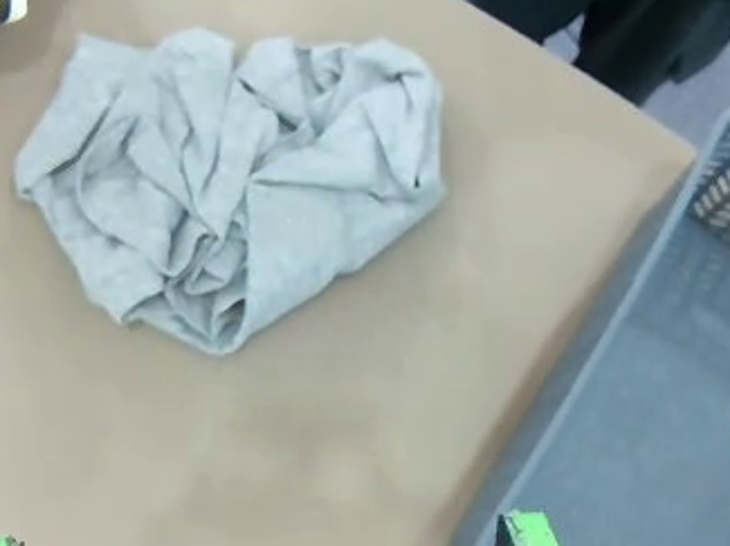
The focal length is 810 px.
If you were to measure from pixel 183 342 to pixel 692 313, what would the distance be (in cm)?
32.8

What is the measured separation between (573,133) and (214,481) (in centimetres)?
32.7

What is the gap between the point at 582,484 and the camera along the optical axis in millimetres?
480

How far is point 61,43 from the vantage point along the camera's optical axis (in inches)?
21.06

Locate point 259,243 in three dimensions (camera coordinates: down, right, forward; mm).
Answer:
(-17, -59, 456)

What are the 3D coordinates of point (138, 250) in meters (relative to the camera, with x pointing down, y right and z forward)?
(-0.014, -0.128, 0.454)

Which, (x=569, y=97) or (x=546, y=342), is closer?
(x=546, y=342)

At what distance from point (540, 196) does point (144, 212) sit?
251 mm

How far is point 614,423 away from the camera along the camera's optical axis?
0.491m

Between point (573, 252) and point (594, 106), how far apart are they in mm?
110

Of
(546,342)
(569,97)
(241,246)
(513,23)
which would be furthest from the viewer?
(513,23)

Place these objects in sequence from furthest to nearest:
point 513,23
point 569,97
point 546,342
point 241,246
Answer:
point 513,23, point 569,97, point 546,342, point 241,246

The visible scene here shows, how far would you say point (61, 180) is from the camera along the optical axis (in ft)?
1.609

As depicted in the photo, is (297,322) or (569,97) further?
(569,97)

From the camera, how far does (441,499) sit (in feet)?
1.551

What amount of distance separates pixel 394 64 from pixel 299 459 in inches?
9.91

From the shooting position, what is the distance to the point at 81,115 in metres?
0.499

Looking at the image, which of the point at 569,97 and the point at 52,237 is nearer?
the point at 52,237

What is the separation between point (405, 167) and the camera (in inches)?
18.68

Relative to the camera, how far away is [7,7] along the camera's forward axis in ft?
1.491

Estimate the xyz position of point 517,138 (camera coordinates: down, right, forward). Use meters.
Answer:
(-0.091, 0.103, 0.540)

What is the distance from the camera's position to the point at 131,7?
0.546 meters

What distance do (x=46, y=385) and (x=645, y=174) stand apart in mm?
417
